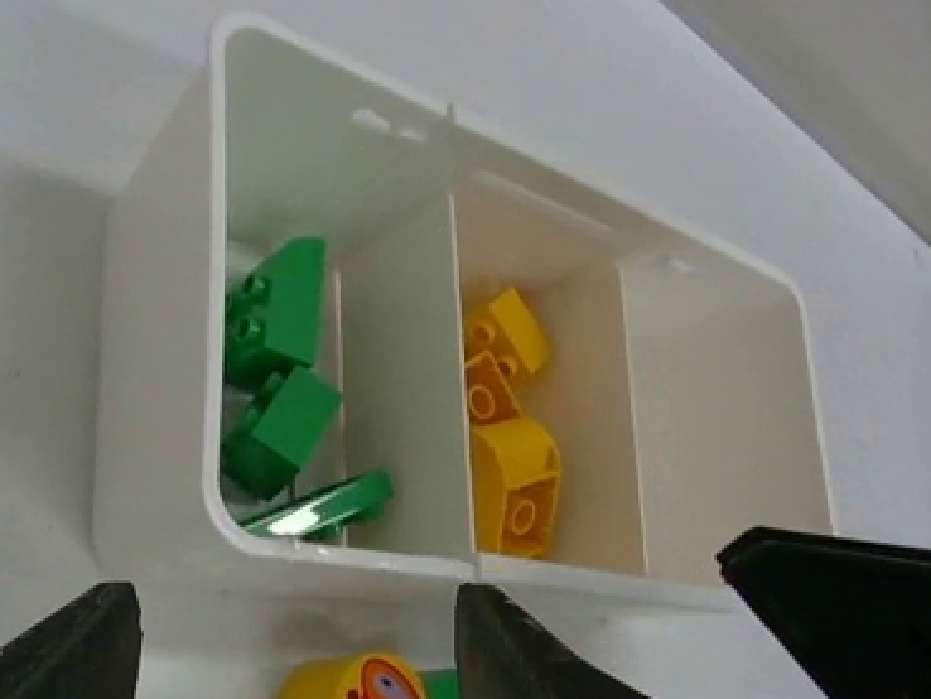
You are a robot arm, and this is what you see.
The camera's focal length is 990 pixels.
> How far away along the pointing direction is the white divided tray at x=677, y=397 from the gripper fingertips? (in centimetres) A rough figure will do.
23
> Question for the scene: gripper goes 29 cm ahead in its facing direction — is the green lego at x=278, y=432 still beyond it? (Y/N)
N
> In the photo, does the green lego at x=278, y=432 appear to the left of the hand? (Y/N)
Y
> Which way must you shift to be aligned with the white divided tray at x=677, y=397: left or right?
right
